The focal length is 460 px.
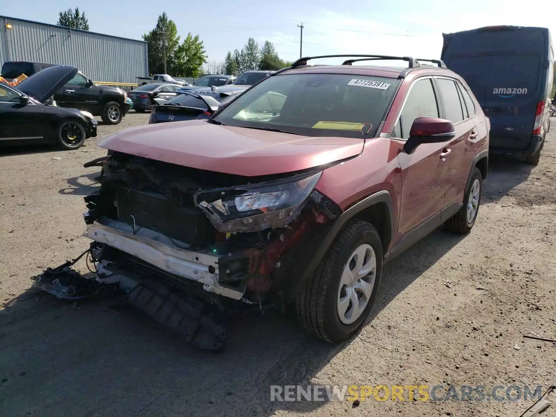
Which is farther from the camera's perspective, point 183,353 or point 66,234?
point 66,234

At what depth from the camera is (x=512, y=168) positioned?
10008 mm

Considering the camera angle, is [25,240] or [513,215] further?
[513,215]

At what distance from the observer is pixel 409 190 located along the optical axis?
3.54 meters

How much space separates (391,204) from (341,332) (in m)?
0.96

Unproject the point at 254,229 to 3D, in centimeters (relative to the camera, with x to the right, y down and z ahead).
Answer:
(-13, 11, 248)

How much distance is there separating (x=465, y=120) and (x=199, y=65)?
234ft

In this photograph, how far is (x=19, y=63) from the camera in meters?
16.2

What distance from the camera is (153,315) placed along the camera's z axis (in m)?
2.93

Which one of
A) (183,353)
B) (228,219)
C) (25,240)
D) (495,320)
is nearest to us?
(228,219)

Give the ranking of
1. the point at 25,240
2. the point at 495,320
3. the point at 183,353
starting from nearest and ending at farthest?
the point at 183,353
the point at 495,320
the point at 25,240

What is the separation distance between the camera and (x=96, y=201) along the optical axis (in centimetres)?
328

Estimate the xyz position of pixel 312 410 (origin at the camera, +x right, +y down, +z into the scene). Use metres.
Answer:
(0.19, 1.12, 2.52)

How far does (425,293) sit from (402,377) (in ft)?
4.19

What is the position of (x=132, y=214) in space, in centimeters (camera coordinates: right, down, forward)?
(-99, 4, 310)

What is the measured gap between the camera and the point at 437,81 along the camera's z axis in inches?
173

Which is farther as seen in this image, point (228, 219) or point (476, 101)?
point (476, 101)

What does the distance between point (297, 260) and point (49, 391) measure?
5.14ft

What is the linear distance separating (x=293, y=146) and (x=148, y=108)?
63.9ft

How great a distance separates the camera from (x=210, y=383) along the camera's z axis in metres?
2.67

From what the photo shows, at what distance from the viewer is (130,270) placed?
317 cm

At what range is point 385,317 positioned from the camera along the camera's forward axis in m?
3.53

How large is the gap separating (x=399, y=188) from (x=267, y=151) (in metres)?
1.16
